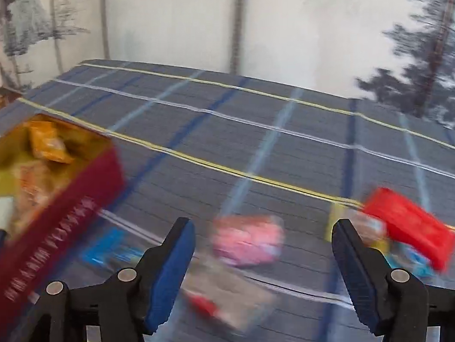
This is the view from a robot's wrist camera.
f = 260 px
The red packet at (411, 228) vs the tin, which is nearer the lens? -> The tin.
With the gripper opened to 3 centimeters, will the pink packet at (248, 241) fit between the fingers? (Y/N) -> N.
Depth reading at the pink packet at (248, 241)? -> ~17.9 centimeters.
